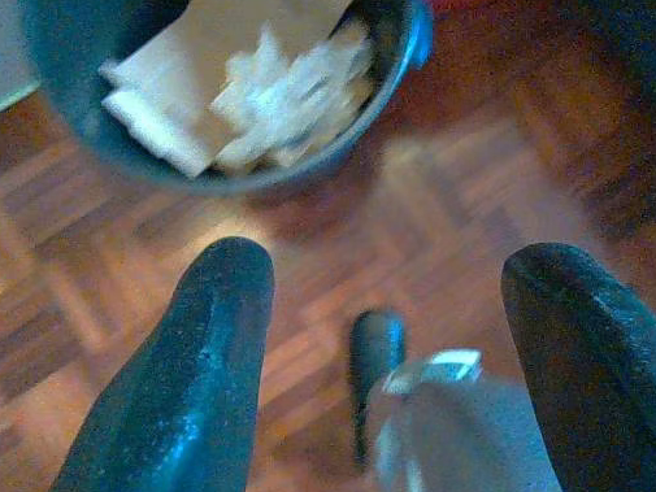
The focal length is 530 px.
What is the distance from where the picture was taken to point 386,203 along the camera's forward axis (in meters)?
0.664

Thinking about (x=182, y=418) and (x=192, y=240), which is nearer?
(x=182, y=418)

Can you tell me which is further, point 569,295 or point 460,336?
point 460,336

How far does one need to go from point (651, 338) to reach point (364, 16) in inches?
20.08

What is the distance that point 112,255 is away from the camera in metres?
0.675

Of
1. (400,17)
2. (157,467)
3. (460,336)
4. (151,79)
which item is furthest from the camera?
(460,336)

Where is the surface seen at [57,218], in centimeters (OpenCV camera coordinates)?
(-34.6, -3.5, 68.1)

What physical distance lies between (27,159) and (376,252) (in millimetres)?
462

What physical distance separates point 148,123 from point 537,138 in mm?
465

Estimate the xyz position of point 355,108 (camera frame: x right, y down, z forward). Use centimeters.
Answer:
(2.6, -13.6, 51.6)

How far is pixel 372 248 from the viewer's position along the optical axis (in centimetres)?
66.2

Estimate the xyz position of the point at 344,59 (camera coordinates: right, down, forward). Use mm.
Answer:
(16, -184, 514)

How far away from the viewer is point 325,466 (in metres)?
0.648

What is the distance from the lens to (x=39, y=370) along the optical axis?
2.204 feet

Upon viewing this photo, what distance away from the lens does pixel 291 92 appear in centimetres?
50.9

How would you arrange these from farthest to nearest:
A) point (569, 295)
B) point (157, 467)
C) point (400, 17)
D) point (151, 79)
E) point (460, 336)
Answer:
point (460, 336), point (151, 79), point (400, 17), point (569, 295), point (157, 467)

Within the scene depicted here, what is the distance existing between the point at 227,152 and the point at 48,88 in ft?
0.524

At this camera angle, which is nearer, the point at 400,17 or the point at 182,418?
the point at 182,418

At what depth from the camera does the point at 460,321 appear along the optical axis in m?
0.652

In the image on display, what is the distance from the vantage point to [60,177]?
0.683 metres

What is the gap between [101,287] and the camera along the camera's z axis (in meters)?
0.673

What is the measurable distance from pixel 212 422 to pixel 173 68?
524mm

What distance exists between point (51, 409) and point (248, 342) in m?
0.705
